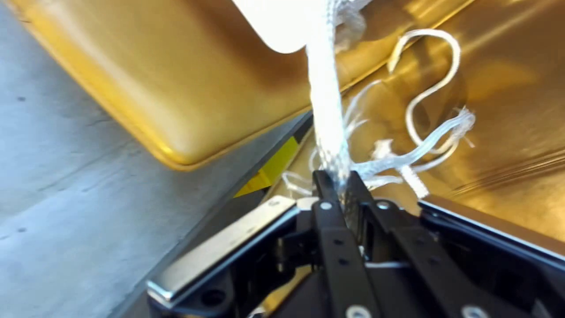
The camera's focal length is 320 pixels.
Is pixel (320,196) in front of pixel (59,53), as seen from the camera? Return a boolean. -> true
is the camera less than 60cm away from pixel (133,168)
Return a boolean. -> true
Pixel (118,126): less than 20cm from camera? Return a boolean. -> false
How much distance separates the camera from pixel (433,85), in cm? Just the number. -> 39.7
Using depth, how far is pixel (254,112) from pixel (320,196), in cm? Just the number. -> 18.5
Between pixel (111,138) and pixel (254,112), what's closest to the camera? -> pixel (254,112)
